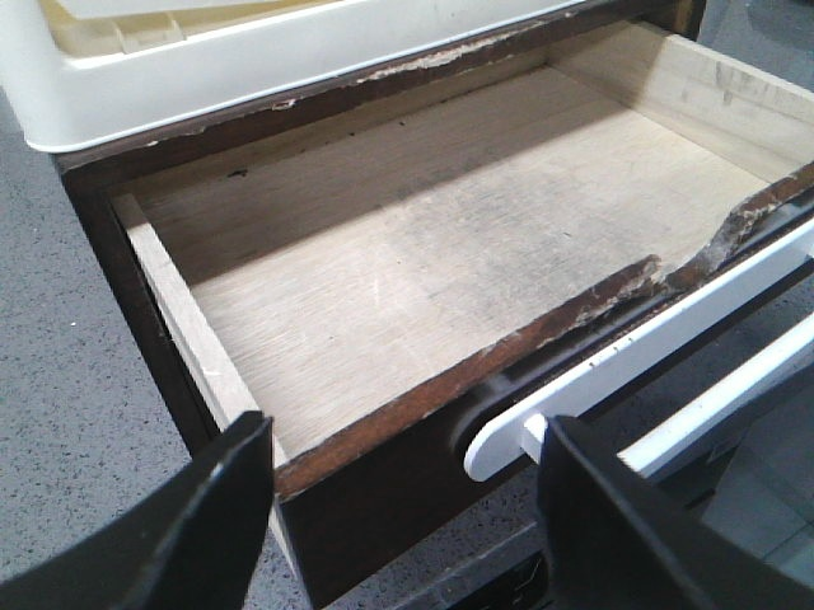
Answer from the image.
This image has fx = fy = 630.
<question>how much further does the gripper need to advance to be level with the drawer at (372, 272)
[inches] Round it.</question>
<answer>7 inches.</answer>
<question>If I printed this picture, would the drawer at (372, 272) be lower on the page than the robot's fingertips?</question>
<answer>No.</answer>
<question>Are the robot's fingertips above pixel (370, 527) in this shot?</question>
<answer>Yes.</answer>
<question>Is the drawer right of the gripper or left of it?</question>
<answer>Left.</answer>
